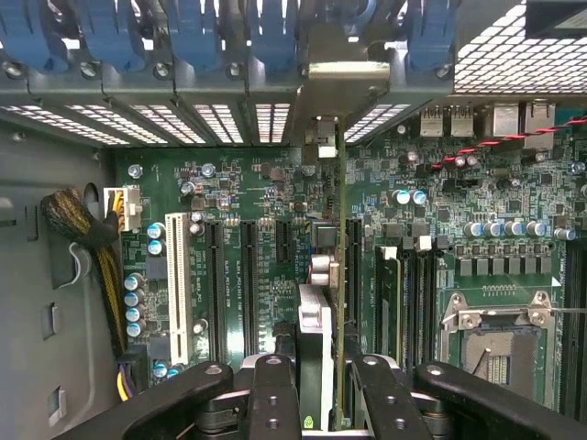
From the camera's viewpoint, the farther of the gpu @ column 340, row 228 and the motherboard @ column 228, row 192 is the motherboard.
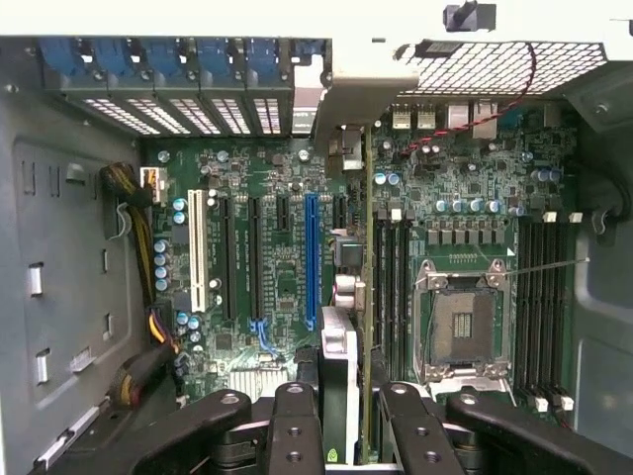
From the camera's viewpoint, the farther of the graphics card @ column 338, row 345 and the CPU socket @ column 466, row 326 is the CPU socket.
